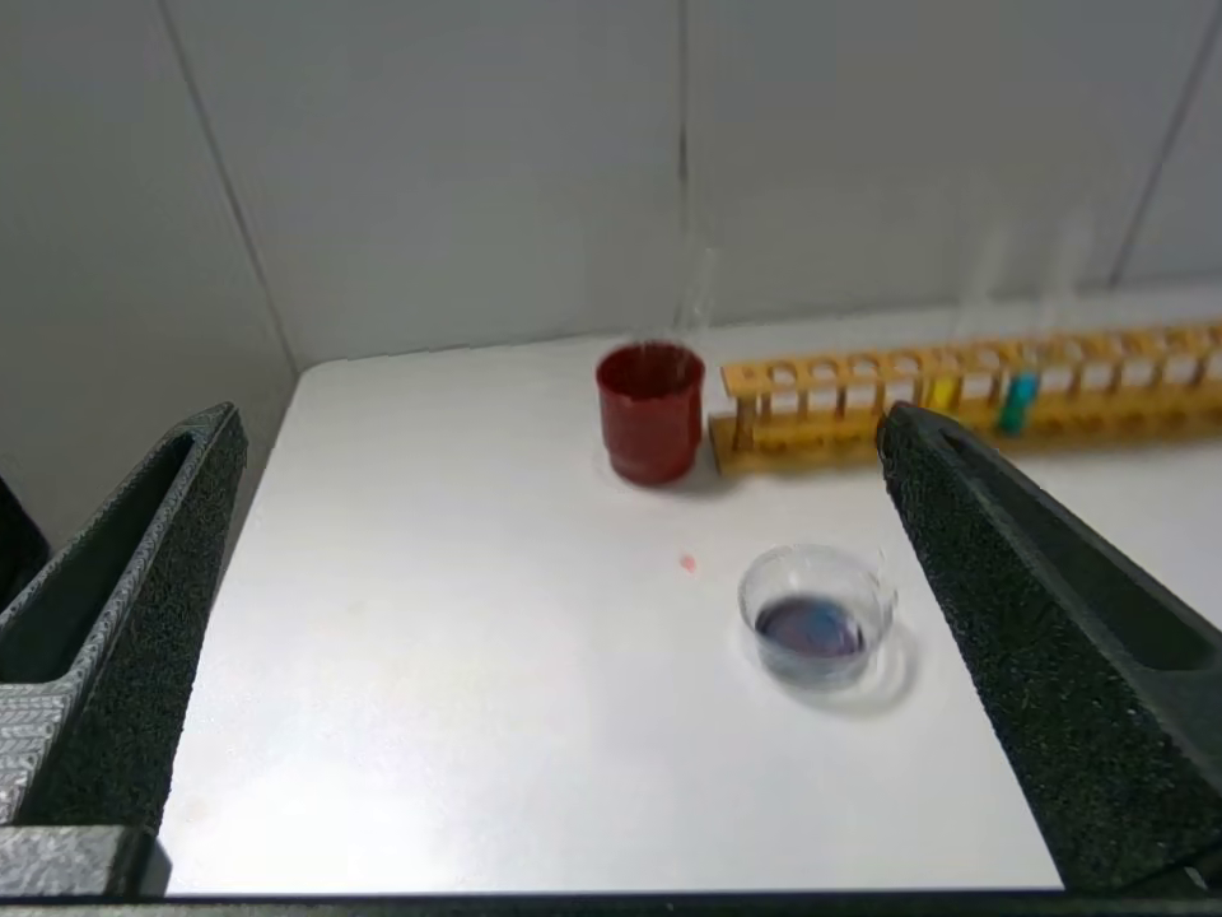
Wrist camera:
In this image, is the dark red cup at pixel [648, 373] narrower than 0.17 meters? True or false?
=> True
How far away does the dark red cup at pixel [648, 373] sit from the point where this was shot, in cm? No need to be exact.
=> The depth is 65 centimeters.
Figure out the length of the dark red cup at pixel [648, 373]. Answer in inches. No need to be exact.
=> close to 4 inches
